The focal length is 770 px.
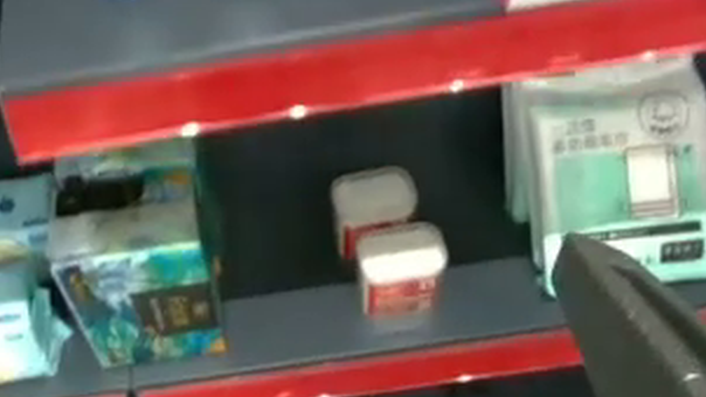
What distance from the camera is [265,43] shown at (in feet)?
1.551

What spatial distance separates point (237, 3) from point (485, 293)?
460mm

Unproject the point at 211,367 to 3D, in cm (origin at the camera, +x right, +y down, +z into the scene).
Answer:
(-14.3, 17.4, 76.2)

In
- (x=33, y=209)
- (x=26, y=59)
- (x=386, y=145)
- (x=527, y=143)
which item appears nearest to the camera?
(x=26, y=59)

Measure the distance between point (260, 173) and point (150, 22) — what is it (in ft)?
1.527

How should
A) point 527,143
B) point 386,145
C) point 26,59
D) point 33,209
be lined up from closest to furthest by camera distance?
point 26,59, point 33,209, point 527,143, point 386,145

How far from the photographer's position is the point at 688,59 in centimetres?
86.5

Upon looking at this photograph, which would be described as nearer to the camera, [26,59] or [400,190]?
[26,59]

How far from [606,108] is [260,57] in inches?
19.36

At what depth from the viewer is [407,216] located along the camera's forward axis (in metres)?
0.829

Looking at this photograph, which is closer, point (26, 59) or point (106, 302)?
point (26, 59)

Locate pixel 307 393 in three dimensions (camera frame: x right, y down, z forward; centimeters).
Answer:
(-4.6, 20.2, 78.1)

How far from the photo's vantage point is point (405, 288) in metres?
0.781

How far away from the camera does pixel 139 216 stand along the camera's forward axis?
2.116ft

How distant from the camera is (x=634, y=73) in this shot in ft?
2.814

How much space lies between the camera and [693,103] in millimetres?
865

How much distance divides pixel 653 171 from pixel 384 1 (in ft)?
1.554

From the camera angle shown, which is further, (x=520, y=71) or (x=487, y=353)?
(x=487, y=353)

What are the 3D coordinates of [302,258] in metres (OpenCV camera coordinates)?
(-0.057, 0.068, 0.867)

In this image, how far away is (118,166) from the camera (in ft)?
2.292

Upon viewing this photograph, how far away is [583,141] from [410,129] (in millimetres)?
206

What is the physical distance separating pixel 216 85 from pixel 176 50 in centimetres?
3.2

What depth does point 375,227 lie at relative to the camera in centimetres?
82.6
